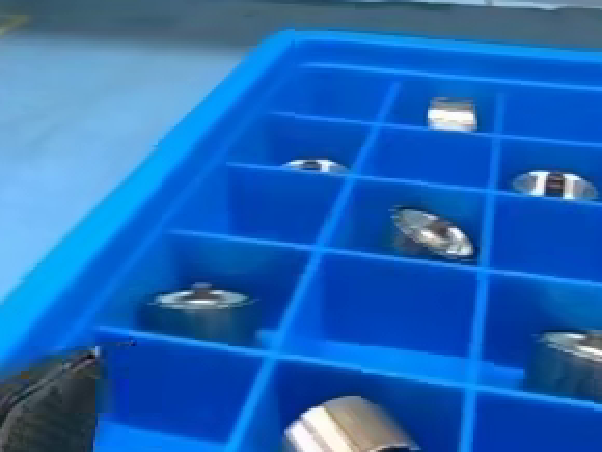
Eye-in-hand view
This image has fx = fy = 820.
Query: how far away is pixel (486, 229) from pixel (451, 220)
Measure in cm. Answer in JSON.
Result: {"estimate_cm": 2.7}
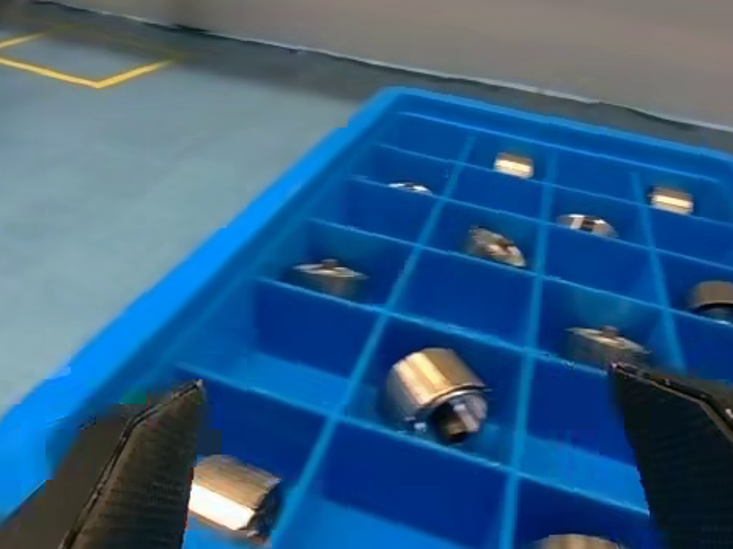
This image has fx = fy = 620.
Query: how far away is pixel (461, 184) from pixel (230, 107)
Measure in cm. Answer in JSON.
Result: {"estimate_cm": 26.2}
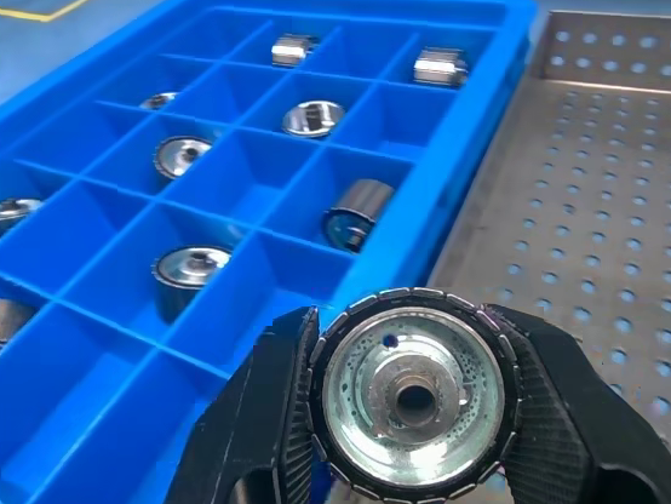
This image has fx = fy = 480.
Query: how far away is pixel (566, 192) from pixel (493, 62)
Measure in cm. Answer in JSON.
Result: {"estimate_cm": 8.4}
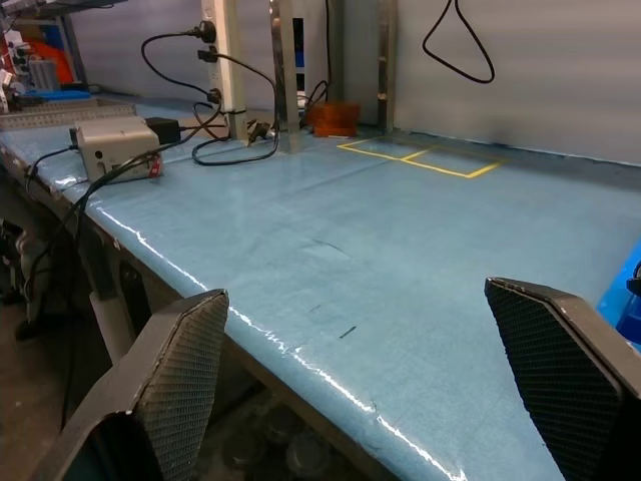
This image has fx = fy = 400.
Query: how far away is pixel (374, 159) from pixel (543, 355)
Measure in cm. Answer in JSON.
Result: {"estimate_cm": 68.7}
